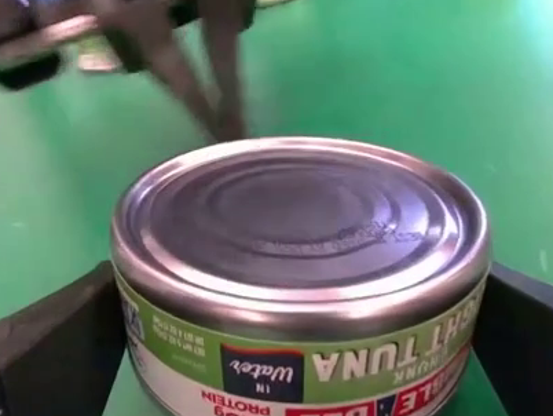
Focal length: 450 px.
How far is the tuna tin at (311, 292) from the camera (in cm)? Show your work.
True size ~ 6.7 cm
Edges: (118, 292), (483, 292)
Size in the image = 483 - 118 = 365 px
Depth = focal length * true size / size in the image = 450 * 6.7 / 365 = 8.3 cm
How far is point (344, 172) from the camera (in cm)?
10.5
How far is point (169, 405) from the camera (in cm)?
8.7
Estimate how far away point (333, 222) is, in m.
0.09
